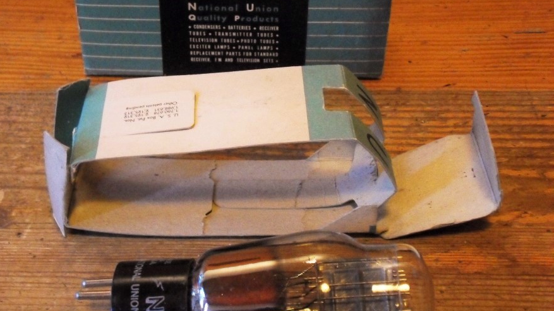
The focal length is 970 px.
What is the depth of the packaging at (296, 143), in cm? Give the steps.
Opposite edges: (43, 151), (495, 151)
True span: about 19.9 cm
Span in the image = 495 - 43 = 452 px
Depth = focal length * true span / span in the image = 970 * 19.9 / 452 = 42.7 cm
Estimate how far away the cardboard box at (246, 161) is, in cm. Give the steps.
Opposite edges: (44, 150), (495, 153)
True span: about 19.9 cm
Span in the image = sqrt((495 - 44)^2 + (153 - 150)^2) = 451 px
Depth = focal length * true span / span in the image = 970 * 19.9 / 451 = 42.8 cm
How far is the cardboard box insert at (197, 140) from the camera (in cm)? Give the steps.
Opposite edges: (43, 158), (383, 145)
True span: about 14.9 cm
Span in the image = sqrt((383 - 43)^2 + (158 - 145)^2) = 340 px
Depth = focal length * true span / span in the image = 970 * 14.9 / 340 = 42.5 cm
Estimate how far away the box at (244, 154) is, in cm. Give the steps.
Opposite edges: (43, 148), (495, 154)
True span: about 20.0 cm
Span in the image = sqrt((495 - 43)^2 + (154 - 148)^2) = 452 px
Depth = focal length * true span / span in the image = 970 * 20.0 / 452 = 42.9 cm
